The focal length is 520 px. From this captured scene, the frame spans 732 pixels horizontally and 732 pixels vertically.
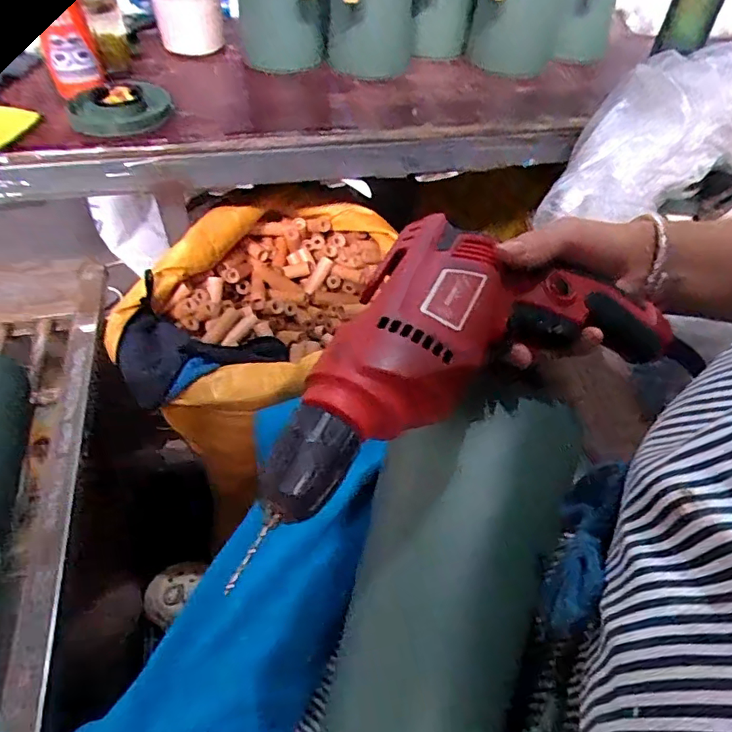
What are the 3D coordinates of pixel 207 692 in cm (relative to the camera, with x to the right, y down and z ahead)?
(-9.8, 20.1, 32.2)

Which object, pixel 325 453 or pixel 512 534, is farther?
pixel 512 534

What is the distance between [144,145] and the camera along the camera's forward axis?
0.665 m

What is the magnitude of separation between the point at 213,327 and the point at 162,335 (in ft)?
0.314

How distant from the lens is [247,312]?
2.621ft

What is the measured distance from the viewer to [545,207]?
61.5 centimetres

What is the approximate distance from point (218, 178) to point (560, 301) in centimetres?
56.3

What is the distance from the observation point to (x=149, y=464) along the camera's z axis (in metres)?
1.131

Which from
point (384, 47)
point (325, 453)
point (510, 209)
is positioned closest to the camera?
point (325, 453)

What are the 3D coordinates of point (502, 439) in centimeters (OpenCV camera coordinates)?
(8.5, 4.6, 32.7)

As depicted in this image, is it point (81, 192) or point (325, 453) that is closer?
point (325, 453)

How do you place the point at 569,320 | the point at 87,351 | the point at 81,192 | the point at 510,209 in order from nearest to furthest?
the point at 569,320, the point at 87,351, the point at 81,192, the point at 510,209

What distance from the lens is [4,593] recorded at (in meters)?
0.710

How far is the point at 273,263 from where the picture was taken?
0.912 metres

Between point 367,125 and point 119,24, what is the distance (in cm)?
44.0

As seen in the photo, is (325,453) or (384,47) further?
(384,47)

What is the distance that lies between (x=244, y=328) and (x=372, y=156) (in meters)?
0.306

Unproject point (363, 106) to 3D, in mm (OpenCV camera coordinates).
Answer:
(-4, -351, 704)

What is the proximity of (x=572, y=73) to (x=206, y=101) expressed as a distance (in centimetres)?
61.8

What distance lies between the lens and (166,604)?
0.766 metres

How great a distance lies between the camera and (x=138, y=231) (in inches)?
57.24

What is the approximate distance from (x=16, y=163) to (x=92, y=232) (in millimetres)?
1083

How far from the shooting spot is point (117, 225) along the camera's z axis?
1.490 meters
